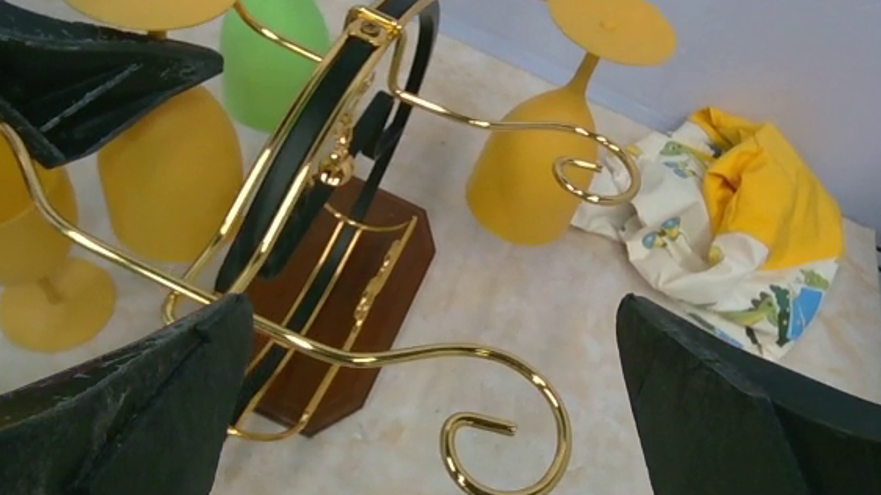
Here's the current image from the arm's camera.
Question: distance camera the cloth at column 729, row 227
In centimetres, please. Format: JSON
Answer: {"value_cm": 53.2}

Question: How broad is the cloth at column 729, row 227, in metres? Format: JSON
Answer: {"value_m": 0.226}

